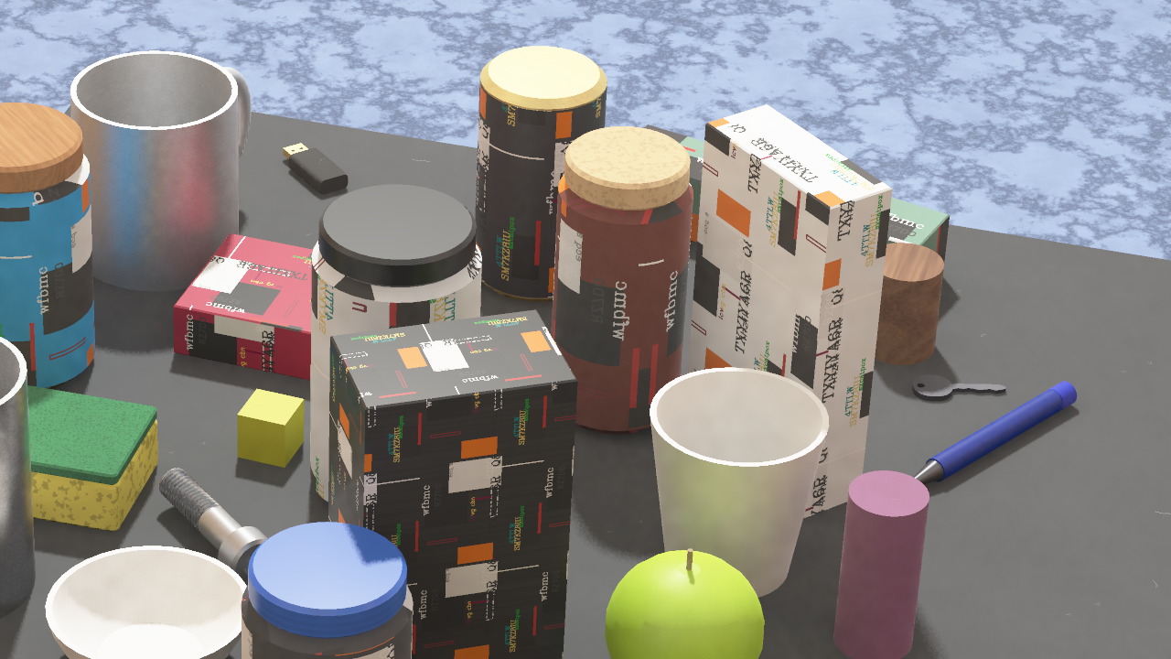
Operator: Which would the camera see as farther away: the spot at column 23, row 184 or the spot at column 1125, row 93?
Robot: The spot at column 1125, row 93.
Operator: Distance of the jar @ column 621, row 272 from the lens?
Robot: 1.75 metres.
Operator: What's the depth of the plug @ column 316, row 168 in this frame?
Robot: 2.00 metres.
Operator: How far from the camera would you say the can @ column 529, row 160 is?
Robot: 1.86 metres.
